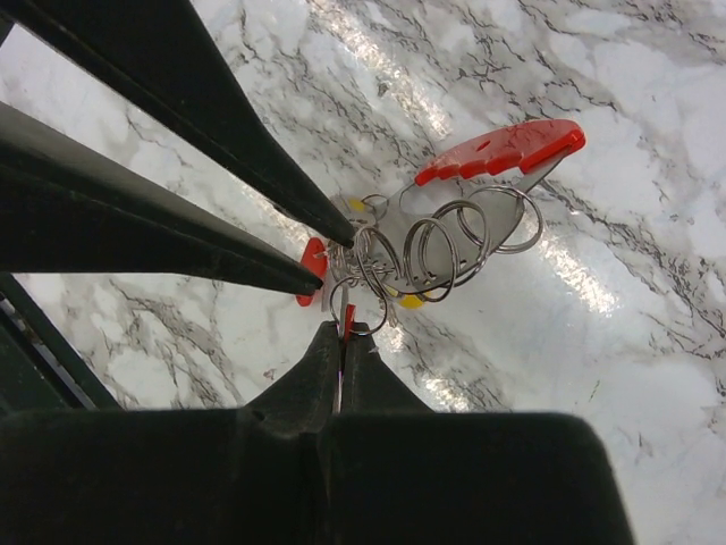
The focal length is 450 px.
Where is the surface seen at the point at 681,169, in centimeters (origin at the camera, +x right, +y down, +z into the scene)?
(15.7, -5.2, 21.9)

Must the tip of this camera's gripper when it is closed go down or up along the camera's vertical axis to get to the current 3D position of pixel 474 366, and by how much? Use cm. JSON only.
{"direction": "down", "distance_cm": 3.3}

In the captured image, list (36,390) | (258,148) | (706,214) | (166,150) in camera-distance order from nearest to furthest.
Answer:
(258,148)
(706,214)
(166,150)
(36,390)

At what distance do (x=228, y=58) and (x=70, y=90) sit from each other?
0.369 feet

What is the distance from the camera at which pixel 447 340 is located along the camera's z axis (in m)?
0.26

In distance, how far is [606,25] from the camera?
0.711ft

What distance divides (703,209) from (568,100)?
3.40 inches

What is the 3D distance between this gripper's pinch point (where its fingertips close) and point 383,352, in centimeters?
12.2

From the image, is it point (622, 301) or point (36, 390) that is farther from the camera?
point (36, 390)

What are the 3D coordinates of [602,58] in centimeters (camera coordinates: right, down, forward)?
(11.8, -10.8, 21.9)

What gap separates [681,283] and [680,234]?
0.03 meters

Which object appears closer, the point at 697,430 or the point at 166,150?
the point at 697,430

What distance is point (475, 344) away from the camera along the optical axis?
0.834 feet

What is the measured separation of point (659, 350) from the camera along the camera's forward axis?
23.4cm

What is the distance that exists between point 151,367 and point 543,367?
253mm

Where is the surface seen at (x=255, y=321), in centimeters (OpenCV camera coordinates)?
(-7.0, 3.0, 28.1)

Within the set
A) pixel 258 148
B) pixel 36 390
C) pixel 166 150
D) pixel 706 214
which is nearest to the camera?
pixel 258 148

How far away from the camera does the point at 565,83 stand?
0.22 metres

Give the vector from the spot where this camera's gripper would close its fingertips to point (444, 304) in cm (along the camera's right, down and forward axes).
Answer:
(5.1, -0.3, 10.6)

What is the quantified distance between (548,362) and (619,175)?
0.347ft

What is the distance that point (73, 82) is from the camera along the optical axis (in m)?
0.28

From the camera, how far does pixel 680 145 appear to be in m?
0.22

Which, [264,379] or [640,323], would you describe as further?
[264,379]

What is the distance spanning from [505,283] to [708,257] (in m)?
0.10

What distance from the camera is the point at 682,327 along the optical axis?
230mm

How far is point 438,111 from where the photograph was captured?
239mm

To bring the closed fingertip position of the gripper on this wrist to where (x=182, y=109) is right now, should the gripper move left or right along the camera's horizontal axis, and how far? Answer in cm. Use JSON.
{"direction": "left", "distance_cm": 1.8}
